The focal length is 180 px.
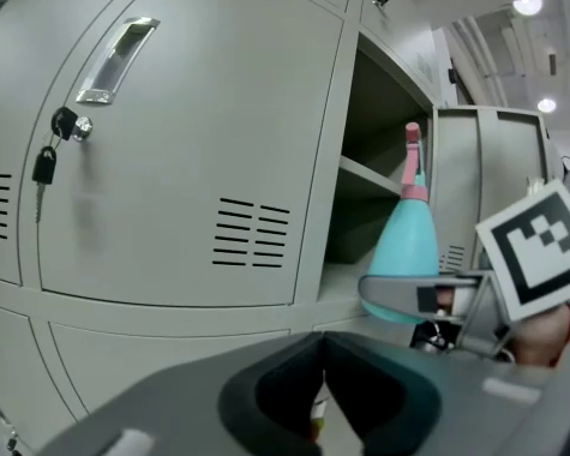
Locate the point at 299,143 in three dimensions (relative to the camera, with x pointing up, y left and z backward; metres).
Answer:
(0.087, -0.013, -0.178)

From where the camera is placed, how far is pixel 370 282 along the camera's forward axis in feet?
0.489

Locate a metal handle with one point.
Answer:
[113,59]

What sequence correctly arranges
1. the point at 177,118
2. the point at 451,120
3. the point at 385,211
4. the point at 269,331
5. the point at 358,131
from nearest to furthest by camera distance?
the point at 177,118, the point at 269,331, the point at 451,120, the point at 385,211, the point at 358,131

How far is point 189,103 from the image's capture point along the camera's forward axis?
0.138 meters

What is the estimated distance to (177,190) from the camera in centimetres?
14.2

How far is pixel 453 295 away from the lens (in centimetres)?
8.9

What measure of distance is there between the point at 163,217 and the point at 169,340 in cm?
11.0

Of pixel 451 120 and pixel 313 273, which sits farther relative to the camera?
pixel 451 120

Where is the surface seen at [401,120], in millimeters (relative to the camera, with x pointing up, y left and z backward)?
(306, -306, -399)

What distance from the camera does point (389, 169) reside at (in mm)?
444

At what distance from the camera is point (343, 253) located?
569 mm

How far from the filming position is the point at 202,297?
153mm

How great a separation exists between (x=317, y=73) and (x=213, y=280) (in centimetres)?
24.8

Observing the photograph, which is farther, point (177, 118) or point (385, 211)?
point (385, 211)

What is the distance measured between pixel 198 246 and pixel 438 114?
51.2cm

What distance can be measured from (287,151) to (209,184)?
79 millimetres

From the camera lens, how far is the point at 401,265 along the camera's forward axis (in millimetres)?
147
